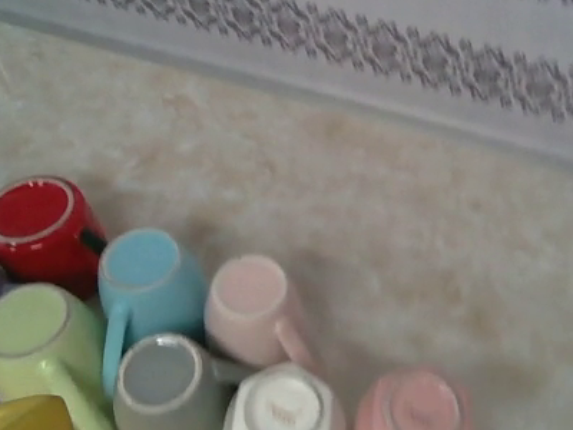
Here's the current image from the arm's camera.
[request] Where along the depth axis is pixel (x=152, y=93), counting from the camera in inches? A rough figure will do.
[reply] about 28 in
[request] What's the depth to pixel (x=123, y=156) in inches? A rough figure will do.
[reply] about 25 in
[request] Along the viewing direction, how far away is pixel (x=476, y=334) in inches? A rough figure will do.
[reply] about 19 in
[request] What's the distance from my viewpoint to pixel (x=275, y=231) in inches? A rough figure will do.
[reply] about 22 in
[request] Looking at this photo, what's the depth of pixel (x=513, y=317) in inches? A rough figure will do.
[reply] about 19 in
